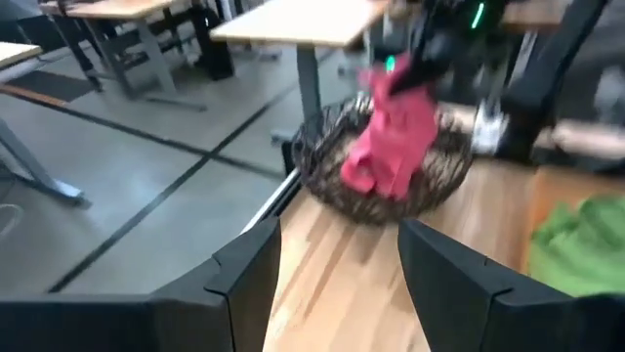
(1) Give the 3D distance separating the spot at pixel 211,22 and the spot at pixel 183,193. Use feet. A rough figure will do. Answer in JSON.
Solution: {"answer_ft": 7}
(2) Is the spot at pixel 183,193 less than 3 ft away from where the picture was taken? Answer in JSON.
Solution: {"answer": false}
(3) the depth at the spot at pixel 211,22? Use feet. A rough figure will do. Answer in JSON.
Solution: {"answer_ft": 10}
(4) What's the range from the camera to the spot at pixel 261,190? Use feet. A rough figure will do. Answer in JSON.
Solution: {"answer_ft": 7}
